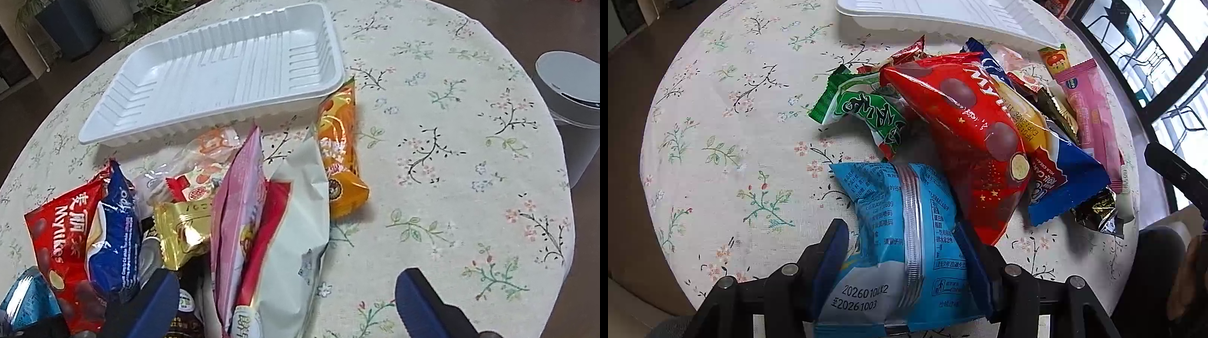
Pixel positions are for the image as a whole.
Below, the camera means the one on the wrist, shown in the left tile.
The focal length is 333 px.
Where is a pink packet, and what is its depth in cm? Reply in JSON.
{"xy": [238, 209], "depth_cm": 16.5}
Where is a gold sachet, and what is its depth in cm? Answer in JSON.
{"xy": [181, 226], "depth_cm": 19.4}
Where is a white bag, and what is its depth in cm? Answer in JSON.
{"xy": [295, 242], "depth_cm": 17.5}
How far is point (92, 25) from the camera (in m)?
2.038
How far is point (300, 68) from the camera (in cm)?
33.4
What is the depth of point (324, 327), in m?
0.170
